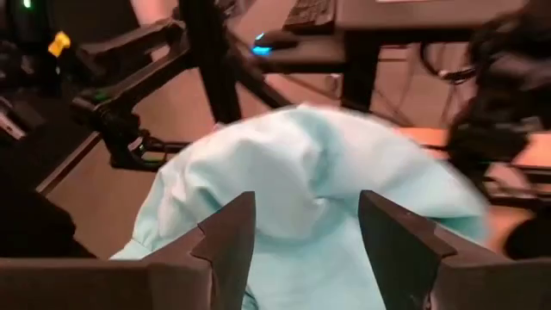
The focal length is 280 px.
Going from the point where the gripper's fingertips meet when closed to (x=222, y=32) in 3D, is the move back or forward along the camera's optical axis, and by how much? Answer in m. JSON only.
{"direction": "forward", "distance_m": 0.218}

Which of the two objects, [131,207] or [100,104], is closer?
[100,104]

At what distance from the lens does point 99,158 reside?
1.82 metres

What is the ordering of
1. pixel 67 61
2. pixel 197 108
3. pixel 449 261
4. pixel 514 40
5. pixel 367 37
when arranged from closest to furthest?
pixel 449 261 < pixel 514 40 < pixel 67 61 < pixel 367 37 < pixel 197 108

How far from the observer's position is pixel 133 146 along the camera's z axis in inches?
20.98

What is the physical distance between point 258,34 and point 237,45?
0.48m

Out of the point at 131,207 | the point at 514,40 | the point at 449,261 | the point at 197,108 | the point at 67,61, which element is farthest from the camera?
the point at 197,108

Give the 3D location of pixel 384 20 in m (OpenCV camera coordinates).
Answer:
(0.236, -0.306, 0.617)

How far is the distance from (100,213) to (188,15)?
1524mm

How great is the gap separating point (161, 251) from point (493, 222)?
19.84 inches

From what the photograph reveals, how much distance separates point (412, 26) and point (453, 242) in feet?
2.16

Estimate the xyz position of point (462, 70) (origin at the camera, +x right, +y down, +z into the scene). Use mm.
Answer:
(715, -337, 1068)

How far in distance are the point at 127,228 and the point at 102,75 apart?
117.7cm

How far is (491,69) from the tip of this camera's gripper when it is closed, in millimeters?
301

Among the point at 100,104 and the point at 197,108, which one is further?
the point at 197,108

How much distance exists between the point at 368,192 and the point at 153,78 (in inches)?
20.95

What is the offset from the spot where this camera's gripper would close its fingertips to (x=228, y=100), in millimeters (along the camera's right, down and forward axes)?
(-81, -98, 280)

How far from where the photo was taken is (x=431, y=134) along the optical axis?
1.709 feet

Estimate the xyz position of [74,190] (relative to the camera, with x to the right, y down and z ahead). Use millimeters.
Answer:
(-1211, 201, 1627)

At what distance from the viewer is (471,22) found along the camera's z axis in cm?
56.7

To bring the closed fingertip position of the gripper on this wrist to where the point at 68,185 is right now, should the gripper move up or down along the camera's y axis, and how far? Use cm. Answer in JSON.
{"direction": "down", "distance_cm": 15.5}

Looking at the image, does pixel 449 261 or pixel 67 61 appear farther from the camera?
pixel 67 61

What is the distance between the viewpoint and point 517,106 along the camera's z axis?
284 mm

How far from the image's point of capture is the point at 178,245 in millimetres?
63

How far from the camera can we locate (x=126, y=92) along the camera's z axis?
486mm

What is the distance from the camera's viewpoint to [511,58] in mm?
277

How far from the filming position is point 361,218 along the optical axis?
0.342ft
